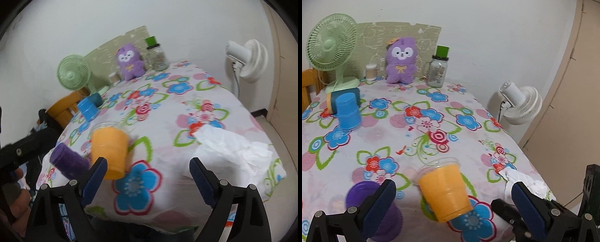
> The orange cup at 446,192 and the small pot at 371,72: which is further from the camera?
the small pot
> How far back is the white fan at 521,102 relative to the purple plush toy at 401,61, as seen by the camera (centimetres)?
23.5 centimetres
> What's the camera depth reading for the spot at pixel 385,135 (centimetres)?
30.1 centimetres
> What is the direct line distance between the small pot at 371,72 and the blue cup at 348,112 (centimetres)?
37.3 centimetres
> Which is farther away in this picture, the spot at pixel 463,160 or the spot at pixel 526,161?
the spot at pixel 526,161
